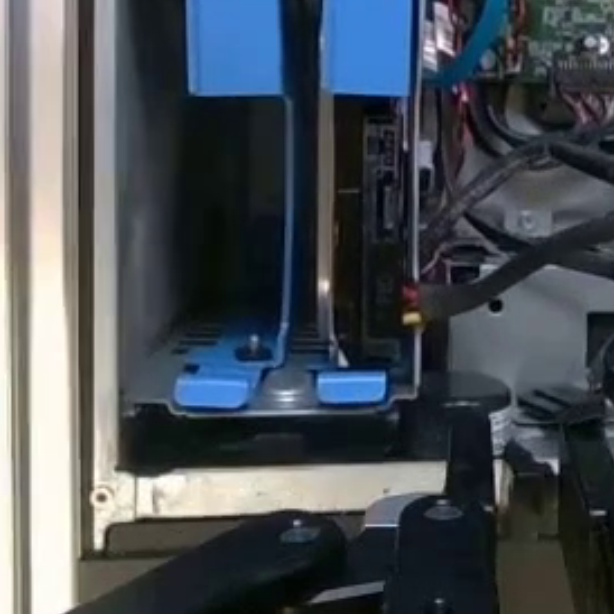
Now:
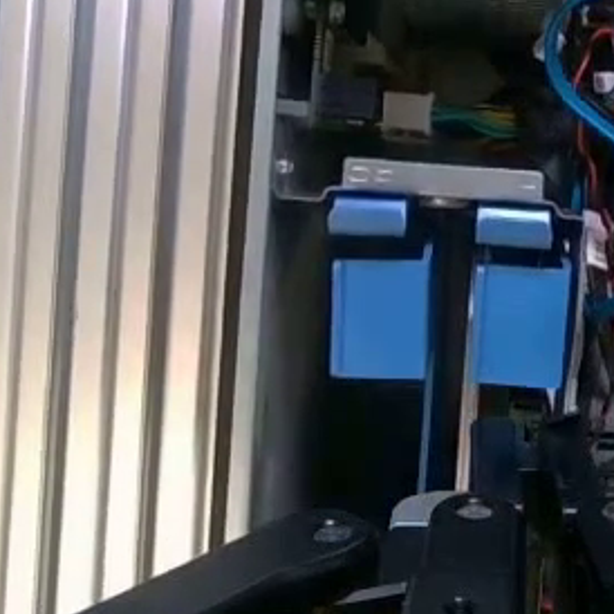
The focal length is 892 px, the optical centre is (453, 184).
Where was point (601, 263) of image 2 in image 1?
[450, 41]
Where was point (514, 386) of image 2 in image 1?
[366, 98]
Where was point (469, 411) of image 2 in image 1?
[326, 128]
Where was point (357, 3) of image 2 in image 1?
out of view
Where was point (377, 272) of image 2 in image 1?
out of view
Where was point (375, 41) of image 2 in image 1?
out of view
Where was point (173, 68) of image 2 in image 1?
out of view
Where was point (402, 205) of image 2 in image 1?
out of view
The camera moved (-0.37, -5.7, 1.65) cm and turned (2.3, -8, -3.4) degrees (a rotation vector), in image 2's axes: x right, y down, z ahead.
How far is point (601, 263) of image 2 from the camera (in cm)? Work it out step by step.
In image 1: (450, 41)
Lens distortion: small
With the camera's turn undone = (450, 41) rotated by (-2.3, 8, 3.4) degrees = (582, 80)
Shift in y = 80 - 263 = -183 px
Pixels from centre = 80 - 184 = -104 px
Depth = (focal length × move down - pixels from centre × move ahead) / shift = (892 × (-5.7) - (-104) × 1.65) / (-183) = (-5084.4 - (-171.6)) / (-183) = -4912.8 / (-183) = 26.8 cm
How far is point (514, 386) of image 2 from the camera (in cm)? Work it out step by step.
In image 1: (366, 98)
Lens distortion: small
With the camera's turn undone = (366, 98) rotated by (-2.3, 8, 3.4) degrees = (495, 133)
Shift in y = 133 - 386 = -253 px
Pixels from centre = 133 - 184 = -51 px
Depth = (focal length × move down - pixels from centre × move ahead) / shift = (892 × (-5.7) - (-51) × 1.65) / (-253) = (-5084.4 - (-84.15)) / (-253) = -5000.25 / (-253) = 19.8 cm
